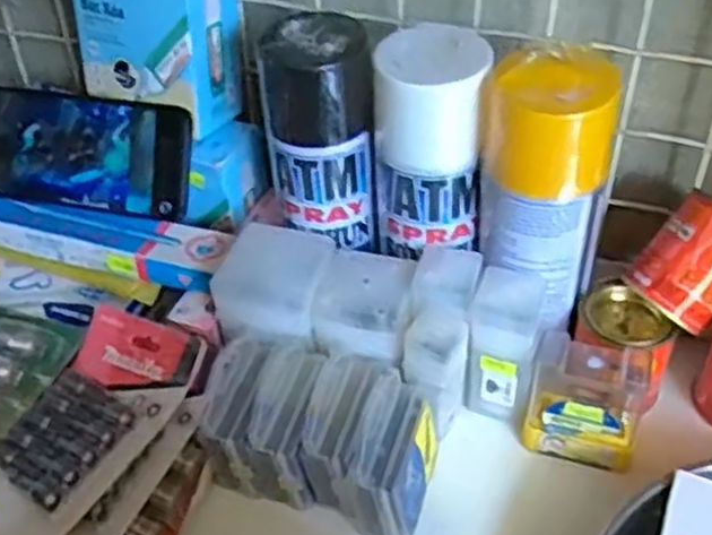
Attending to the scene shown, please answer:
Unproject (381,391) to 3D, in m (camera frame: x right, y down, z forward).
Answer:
(0.014, 0.068, 0.467)

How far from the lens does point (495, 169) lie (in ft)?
1.504

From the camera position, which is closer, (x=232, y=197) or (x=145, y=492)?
(x=145, y=492)

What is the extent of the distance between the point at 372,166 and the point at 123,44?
0.187m

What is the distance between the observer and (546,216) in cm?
46.4

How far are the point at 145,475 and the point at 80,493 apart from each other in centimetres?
3.4

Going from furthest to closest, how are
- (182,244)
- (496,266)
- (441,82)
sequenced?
(182,244) → (496,266) → (441,82)

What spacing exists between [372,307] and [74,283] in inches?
8.78

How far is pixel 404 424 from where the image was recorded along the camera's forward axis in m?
0.466

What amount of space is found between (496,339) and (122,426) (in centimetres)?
21.2

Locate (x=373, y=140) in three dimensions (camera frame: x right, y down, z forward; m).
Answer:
(0.010, -0.073, 0.497)

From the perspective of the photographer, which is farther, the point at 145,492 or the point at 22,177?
the point at 22,177

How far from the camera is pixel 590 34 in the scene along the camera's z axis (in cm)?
51.5

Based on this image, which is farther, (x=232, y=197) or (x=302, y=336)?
(x=232, y=197)

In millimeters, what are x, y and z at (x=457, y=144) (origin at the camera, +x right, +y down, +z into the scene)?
(55, -67, 468)

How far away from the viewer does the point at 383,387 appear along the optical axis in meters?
0.469

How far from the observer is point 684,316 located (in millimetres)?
496

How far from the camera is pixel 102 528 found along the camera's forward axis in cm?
42.8

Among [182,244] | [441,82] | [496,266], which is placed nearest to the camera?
[441,82]

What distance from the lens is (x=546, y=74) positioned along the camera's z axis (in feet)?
1.388

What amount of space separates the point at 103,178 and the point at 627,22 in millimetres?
346

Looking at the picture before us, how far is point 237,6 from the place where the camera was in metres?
0.558

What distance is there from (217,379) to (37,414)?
4.01 inches
